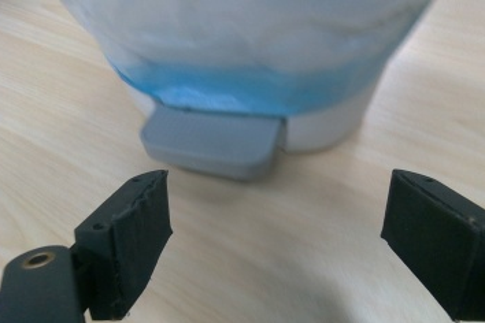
Input: Give me a length estimate for the ribbed grey pedal at (215, 144). Tell me briefly.
Output: Maybe 0.07 metres.
Input: I'm wondering whether the ribbed grey pedal at (215, 144) is less wide than 0.02 metres.
Output: No
Input: what depth is the ribbed grey pedal at (215, 144) at
Answer in a sentence.
Output: It's 0.14 metres away.
